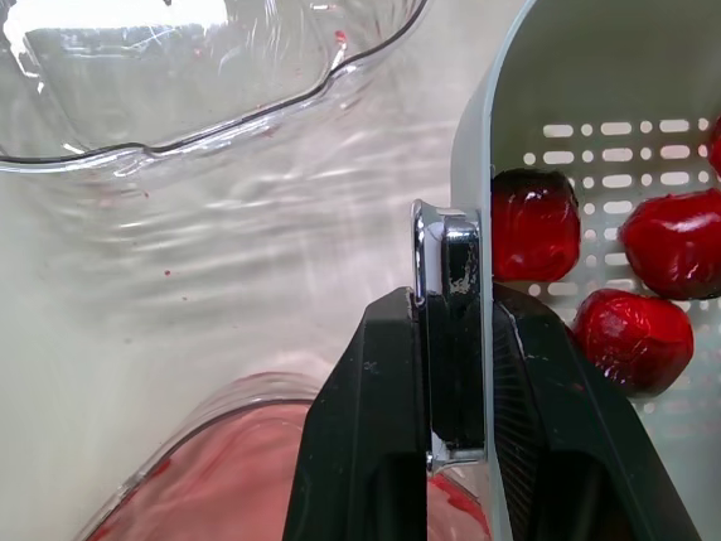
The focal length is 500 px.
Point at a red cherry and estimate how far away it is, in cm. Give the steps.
Pixel: (685, 242)
Edge pixels: (677, 195), (693, 298)
Apparent size = √((693 - 677)² + (298 - 195)²) = 104 px
Real size ≈ 2.5 cm
Distance from the camera = focal length × real size / apparent size = 500 × 2.5 / 104 = 12.0 cm
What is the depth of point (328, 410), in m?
0.064
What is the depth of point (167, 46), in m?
0.184
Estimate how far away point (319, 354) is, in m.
0.192
